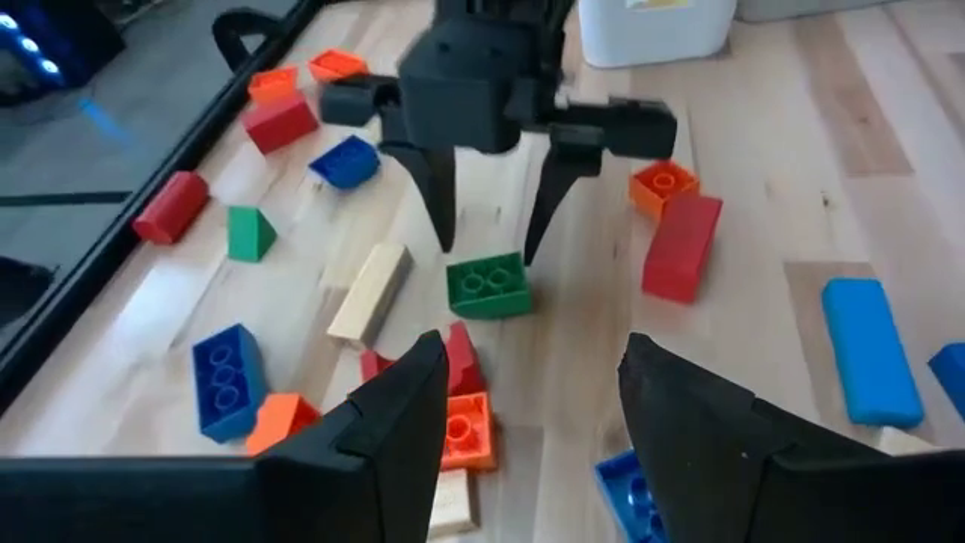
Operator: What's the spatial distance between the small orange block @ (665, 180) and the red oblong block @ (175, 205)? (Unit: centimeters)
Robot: 38
